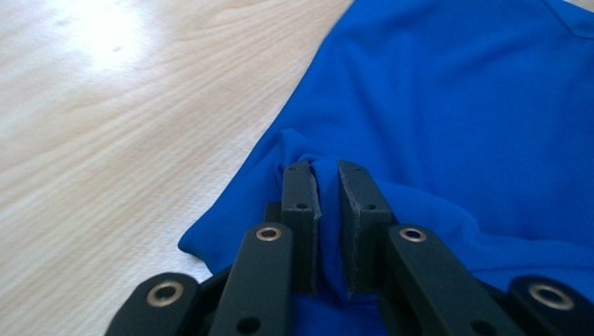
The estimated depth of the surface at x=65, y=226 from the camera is 11.3 cm.
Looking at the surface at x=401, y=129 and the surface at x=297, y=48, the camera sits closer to the surface at x=401, y=129.
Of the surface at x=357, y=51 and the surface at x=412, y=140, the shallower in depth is the surface at x=412, y=140.
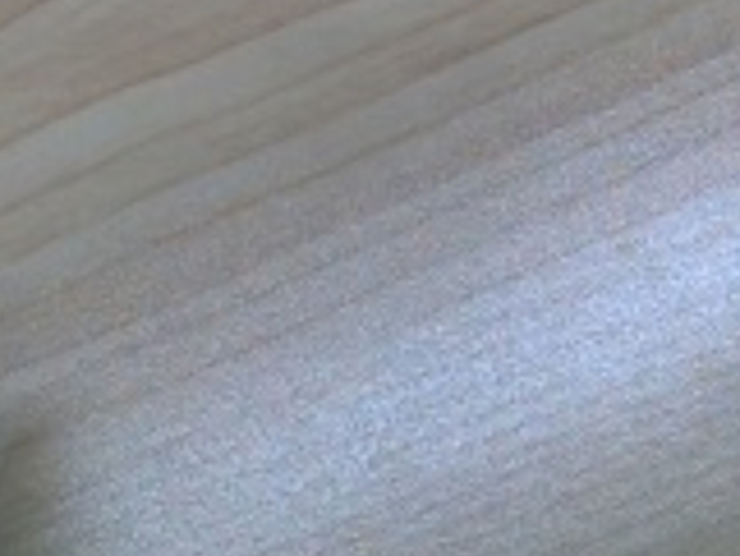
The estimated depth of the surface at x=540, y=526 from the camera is 9.7 cm.
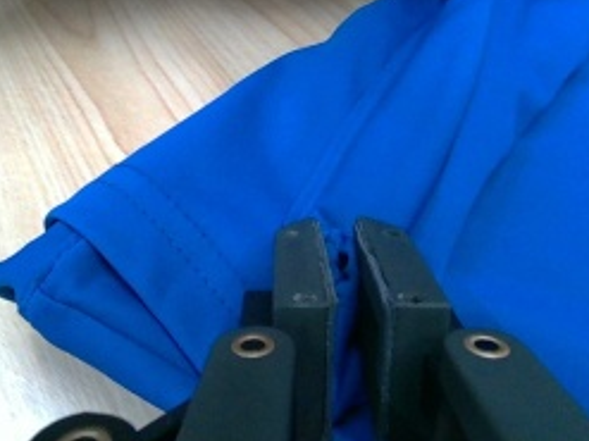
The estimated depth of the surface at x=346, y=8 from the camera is 18.1 cm.
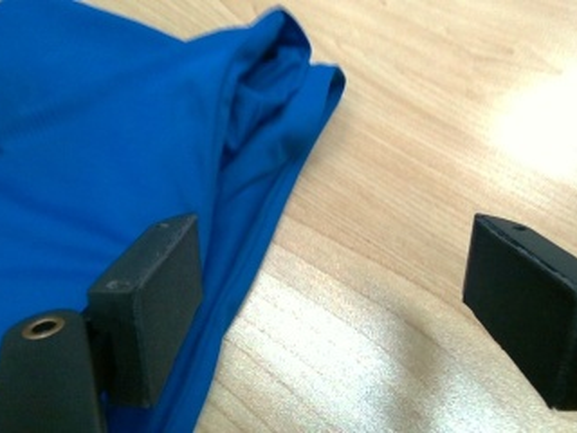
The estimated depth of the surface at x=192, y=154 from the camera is 14.4 cm.
